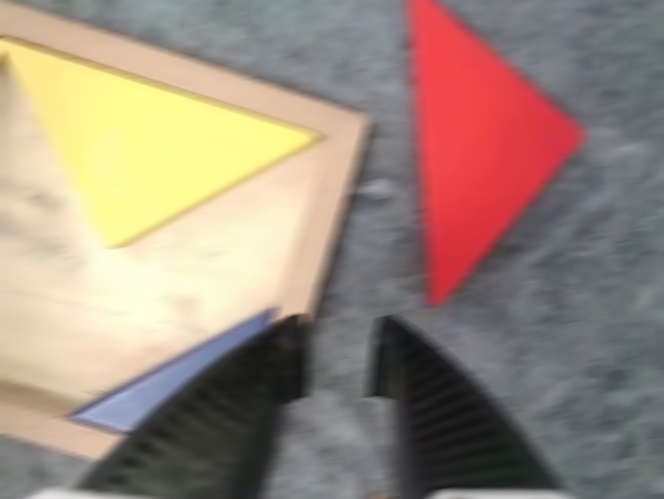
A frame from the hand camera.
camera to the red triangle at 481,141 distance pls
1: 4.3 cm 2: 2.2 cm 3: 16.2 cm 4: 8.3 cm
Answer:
3
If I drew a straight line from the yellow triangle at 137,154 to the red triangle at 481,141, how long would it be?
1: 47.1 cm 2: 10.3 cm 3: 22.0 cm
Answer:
2
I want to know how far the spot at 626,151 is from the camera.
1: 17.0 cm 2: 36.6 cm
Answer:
1
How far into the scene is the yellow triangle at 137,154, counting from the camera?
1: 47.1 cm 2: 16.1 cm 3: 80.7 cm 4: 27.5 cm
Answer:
2
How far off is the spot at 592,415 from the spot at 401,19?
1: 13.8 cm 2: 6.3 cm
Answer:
1
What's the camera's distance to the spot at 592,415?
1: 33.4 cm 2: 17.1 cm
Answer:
2
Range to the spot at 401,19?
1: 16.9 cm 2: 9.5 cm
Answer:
1
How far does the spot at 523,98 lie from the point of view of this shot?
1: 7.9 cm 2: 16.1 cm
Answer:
2
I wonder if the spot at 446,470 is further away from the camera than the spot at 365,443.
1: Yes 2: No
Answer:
2
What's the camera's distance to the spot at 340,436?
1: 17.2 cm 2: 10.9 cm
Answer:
1
